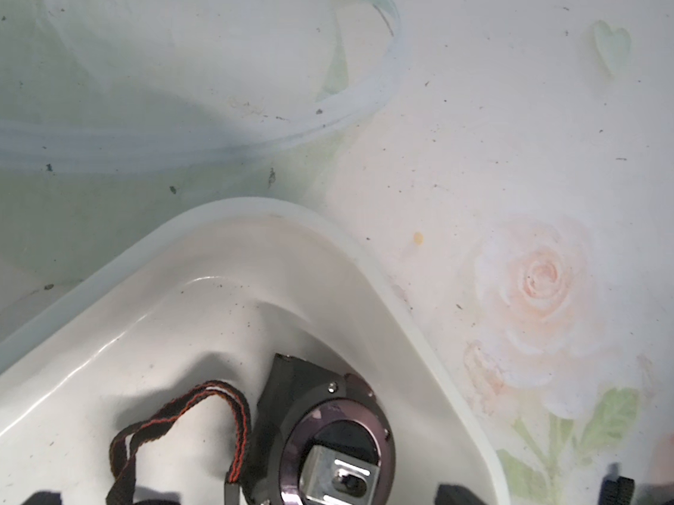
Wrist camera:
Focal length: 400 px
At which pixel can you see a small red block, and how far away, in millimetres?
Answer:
No small red block in this image
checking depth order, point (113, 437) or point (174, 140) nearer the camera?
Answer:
Point (113, 437)
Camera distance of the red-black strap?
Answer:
Approx. 153 millimetres
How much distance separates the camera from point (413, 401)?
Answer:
Approx. 157 millimetres
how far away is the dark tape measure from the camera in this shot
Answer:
Approx. 150 millimetres
